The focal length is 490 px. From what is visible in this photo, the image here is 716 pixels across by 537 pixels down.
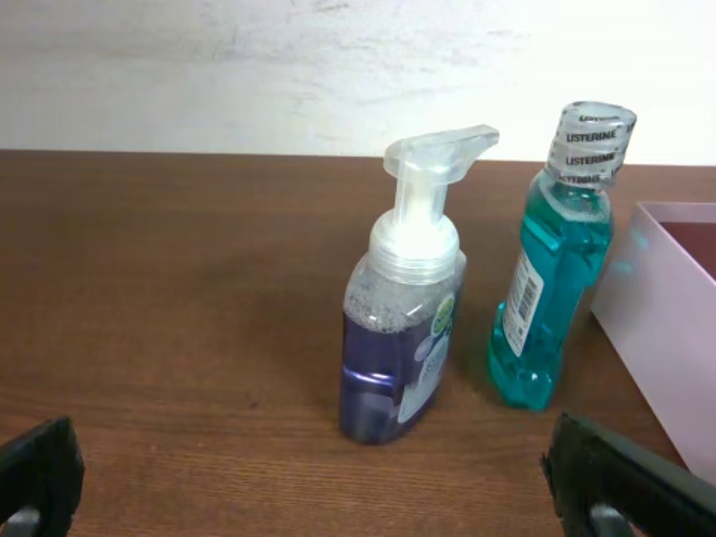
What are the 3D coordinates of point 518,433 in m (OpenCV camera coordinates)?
(0.091, 0.095, 0.285)

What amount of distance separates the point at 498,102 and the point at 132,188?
437mm

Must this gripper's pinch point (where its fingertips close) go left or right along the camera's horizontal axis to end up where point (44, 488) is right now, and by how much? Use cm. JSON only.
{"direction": "left", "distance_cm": 4.6}

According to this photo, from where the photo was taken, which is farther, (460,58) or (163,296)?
(460,58)

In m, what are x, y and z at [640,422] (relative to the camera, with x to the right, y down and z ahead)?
(0.166, 0.091, 0.297)

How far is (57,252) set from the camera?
42.0 centimetres

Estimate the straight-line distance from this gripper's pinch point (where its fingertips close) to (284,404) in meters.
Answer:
0.208

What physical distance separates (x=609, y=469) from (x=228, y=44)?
1.911 ft

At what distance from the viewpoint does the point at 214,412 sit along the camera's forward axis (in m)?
0.287

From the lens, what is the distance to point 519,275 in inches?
11.01

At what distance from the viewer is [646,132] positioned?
59.8cm

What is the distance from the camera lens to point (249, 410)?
28.9 cm

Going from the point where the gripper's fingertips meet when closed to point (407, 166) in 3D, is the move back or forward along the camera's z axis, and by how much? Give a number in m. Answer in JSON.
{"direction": "forward", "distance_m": 0.106}

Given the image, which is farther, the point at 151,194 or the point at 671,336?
the point at 151,194

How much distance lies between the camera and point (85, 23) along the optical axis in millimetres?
535

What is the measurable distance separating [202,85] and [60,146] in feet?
0.734

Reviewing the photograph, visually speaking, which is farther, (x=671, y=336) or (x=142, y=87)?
(x=142, y=87)

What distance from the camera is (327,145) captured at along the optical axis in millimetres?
615

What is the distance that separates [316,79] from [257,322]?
1.116 feet

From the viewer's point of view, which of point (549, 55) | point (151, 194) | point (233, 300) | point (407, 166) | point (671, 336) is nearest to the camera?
point (407, 166)

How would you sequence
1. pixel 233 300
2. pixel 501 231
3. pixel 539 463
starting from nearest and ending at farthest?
pixel 539 463 → pixel 233 300 → pixel 501 231

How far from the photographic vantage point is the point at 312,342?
0.340m

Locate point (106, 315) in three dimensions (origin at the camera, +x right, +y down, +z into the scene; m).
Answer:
(-0.192, 0.036, 0.354)

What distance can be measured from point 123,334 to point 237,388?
0.104 metres

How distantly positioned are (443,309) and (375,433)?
0.084m

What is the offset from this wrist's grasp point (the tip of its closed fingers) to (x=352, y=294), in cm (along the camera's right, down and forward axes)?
(0.5, -2.1, 13.8)

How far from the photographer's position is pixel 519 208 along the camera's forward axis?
0.512 m
